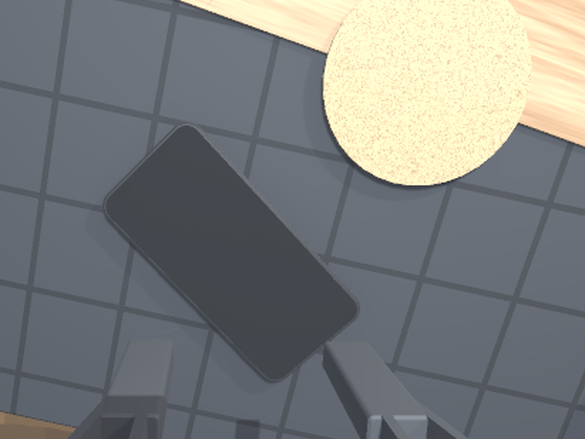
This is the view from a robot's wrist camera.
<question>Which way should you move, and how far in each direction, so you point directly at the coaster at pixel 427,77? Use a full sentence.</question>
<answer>You point straight at the coaster after moving 0.101 meters to the right and 0.082 meters up.</answer>
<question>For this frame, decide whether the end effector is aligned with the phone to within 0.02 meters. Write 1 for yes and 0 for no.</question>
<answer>1</answer>
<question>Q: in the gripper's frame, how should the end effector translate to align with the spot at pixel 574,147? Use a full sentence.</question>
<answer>Aligning the claw with the spot at pixel 574,147 in the gripper's frame takes 0.183 meters to the right and 0.047 meters up.</answer>
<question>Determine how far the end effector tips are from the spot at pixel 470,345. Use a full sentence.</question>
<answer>Measured from the fingertips, the spot at pixel 470,345 is 0.235 meters away.</answer>
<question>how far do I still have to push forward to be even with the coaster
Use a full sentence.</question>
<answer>The axial distance from the jaws to the coaster is 0.173 meters.</answer>
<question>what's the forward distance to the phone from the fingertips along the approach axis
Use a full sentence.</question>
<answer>In the pointing direction, the distance still to close between the jaws and the phone is 0.176 meters.</answer>
